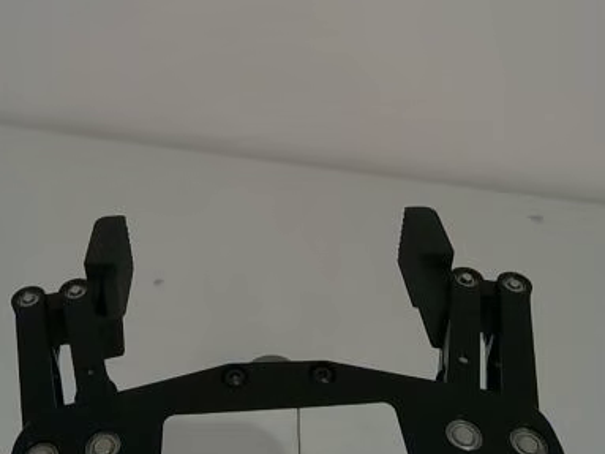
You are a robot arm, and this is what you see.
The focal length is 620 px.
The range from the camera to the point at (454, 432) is 12 centimetres.
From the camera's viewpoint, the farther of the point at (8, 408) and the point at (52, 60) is the point at (52, 60).
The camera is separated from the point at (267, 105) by 49 centimetres.
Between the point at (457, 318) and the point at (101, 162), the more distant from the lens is the point at (101, 162).
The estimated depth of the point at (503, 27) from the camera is 44 centimetres.
